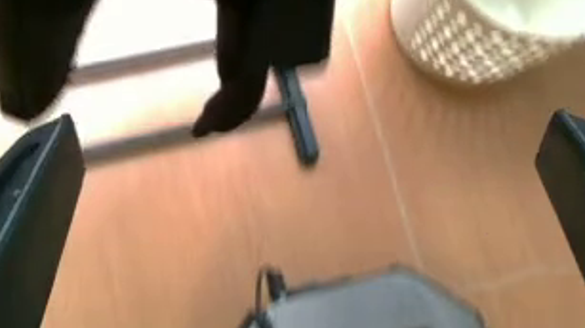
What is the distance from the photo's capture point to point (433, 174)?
1.326 meters

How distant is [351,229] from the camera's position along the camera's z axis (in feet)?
4.143

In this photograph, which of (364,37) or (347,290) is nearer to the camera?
(347,290)

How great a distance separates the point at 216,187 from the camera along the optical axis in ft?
4.010

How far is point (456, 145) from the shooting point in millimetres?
1351

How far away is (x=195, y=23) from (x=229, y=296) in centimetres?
55.7

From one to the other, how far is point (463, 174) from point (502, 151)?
10.8 centimetres

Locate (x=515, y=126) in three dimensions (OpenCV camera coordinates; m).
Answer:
(0.492, -0.084, 1.390)

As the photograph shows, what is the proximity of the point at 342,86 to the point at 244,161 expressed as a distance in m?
0.268

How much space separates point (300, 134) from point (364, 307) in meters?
0.418

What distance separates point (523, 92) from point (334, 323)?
762mm

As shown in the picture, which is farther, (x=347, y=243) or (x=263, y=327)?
(x=347, y=243)

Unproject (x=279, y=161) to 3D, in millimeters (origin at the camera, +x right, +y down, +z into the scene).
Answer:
(-30, -7, 1260)

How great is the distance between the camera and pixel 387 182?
4.269 feet

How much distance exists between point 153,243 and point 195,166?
0.557 feet

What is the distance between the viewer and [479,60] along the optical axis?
120.3 centimetres

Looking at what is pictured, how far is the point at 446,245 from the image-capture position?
1.298 meters

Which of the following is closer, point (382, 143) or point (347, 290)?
point (347, 290)

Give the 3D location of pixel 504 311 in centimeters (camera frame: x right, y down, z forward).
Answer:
(43.3, 30.3, 128.9)

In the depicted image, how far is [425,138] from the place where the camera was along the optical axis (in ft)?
4.399

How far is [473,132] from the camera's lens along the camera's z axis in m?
1.366
